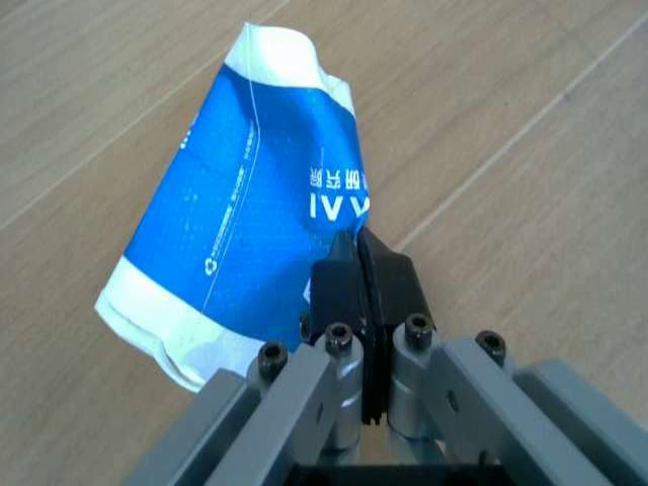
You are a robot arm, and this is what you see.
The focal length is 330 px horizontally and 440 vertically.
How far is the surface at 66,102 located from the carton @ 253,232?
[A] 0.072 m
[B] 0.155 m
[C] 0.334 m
[B]
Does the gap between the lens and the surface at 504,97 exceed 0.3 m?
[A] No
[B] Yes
[A]
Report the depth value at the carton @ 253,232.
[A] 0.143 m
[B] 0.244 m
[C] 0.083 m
[A]
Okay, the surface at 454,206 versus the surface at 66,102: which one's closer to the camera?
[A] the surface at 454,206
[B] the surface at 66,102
[A]
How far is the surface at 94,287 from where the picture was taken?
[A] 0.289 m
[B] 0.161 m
[B]
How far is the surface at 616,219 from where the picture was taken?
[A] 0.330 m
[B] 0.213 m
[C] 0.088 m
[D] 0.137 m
[D]
